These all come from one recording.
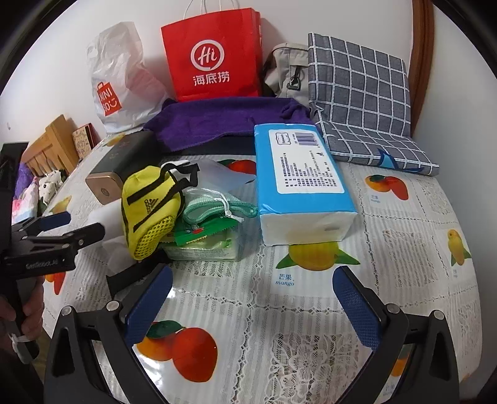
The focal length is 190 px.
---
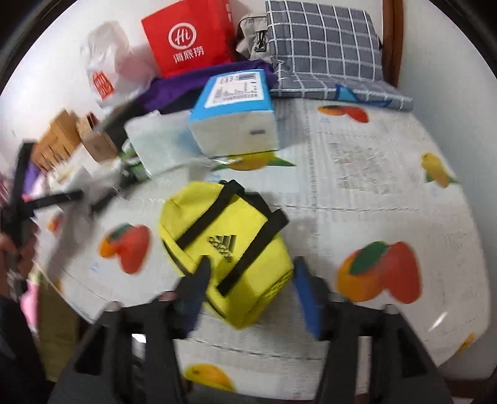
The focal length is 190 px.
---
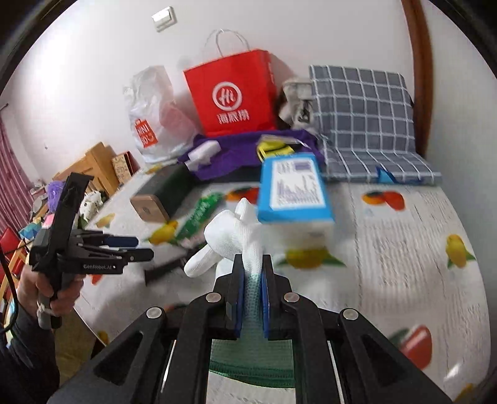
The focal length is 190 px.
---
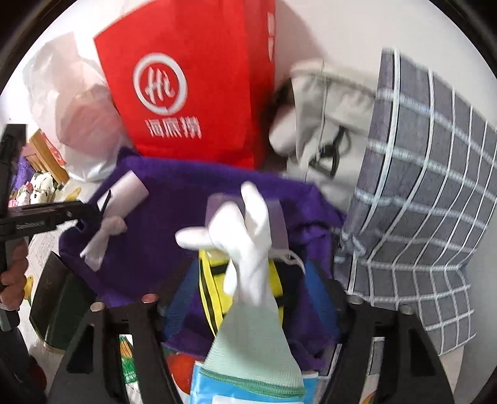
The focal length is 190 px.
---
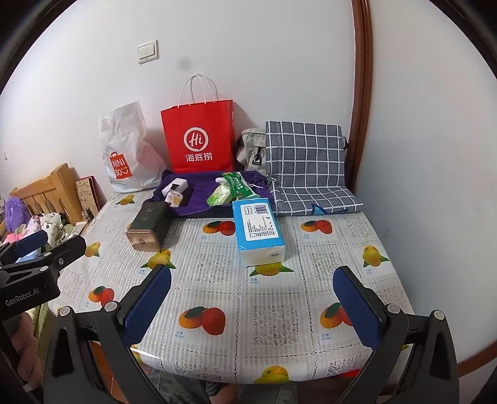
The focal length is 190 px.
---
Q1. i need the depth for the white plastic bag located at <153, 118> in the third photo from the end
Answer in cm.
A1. 46.1 cm

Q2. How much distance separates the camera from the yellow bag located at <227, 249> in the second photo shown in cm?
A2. 12.3 cm

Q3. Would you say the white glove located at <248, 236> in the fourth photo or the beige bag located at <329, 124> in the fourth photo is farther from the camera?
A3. The beige bag

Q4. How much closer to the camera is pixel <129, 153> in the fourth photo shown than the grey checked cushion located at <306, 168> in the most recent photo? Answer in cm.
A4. 29.6 cm

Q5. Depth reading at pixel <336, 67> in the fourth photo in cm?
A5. 12.8 cm

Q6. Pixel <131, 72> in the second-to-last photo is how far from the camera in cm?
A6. 15.6 cm

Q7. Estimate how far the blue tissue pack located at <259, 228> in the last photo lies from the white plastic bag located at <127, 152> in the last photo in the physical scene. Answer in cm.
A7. 49.4 cm

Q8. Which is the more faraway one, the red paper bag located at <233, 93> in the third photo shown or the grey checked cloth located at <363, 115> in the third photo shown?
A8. The red paper bag

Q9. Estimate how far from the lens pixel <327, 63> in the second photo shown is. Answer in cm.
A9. 30.6 cm

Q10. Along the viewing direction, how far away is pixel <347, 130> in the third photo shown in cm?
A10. 37.3 cm

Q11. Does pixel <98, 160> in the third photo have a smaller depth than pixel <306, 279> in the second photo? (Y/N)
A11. N

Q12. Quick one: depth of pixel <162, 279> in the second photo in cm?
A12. 14.1 cm

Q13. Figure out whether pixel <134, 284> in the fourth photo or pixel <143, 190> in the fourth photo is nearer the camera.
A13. Pixel <134, 284> in the fourth photo

